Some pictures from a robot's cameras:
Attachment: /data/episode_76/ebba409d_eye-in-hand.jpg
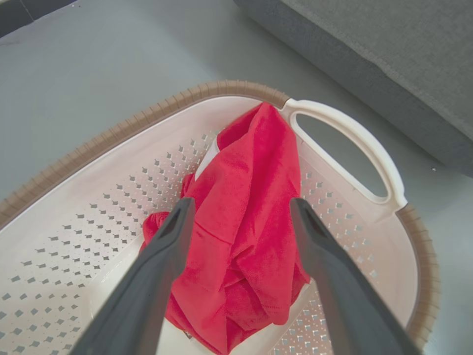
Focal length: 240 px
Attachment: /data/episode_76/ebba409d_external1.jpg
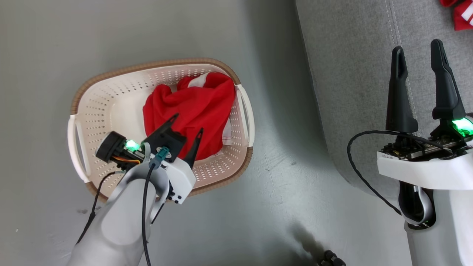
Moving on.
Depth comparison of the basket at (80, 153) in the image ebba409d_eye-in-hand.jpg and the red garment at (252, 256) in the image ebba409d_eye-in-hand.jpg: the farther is the red garment.
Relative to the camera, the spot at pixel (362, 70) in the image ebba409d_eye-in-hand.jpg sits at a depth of 0.271 metres.
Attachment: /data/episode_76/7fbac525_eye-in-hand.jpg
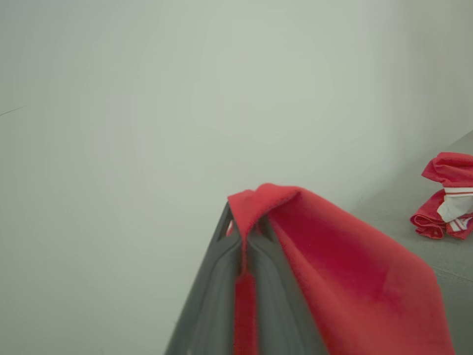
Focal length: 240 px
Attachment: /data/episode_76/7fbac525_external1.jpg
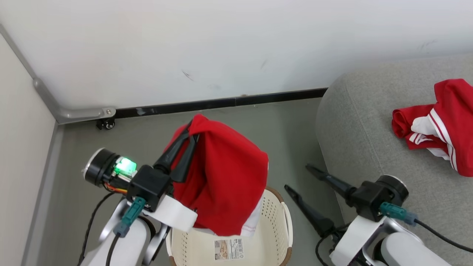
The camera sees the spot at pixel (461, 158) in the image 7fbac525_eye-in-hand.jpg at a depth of 0.411 metres.
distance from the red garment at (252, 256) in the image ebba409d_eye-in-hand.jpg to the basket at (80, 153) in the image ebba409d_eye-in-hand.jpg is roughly 0.144 metres
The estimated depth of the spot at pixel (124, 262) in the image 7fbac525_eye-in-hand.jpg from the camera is 0.646 metres.
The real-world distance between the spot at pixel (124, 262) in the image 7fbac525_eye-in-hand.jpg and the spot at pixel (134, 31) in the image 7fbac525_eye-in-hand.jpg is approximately 0.588 metres.
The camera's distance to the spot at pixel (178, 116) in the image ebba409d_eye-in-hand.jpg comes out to 0.187 metres.
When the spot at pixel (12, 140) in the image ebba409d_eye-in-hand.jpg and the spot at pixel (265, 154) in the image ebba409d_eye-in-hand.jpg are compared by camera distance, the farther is the spot at pixel (12, 140) in the image ebba409d_eye-in-hand.jpg.
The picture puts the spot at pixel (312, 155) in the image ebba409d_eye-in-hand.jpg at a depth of 0.193 metres.
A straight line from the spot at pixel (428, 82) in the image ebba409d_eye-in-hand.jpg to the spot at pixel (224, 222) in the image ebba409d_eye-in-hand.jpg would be 0.247 metres long.
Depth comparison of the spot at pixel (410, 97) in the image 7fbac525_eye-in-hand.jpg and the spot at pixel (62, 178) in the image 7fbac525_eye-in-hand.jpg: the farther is the spot at pixel (410, 97) in the image 7fbac525_eye-in-hand.jpg.
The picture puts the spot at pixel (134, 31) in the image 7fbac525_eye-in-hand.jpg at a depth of 0.591 metres.
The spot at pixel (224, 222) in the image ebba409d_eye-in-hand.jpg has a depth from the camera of 0.176 metres.
